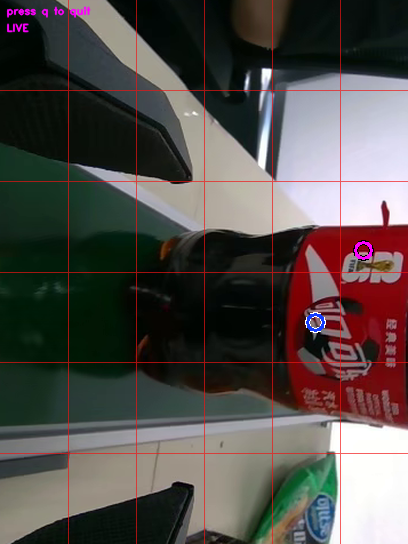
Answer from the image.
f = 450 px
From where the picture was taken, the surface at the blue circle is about 13.6cm away.
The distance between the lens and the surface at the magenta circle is 13.7cm.
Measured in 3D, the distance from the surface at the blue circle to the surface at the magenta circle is 2.7cm.
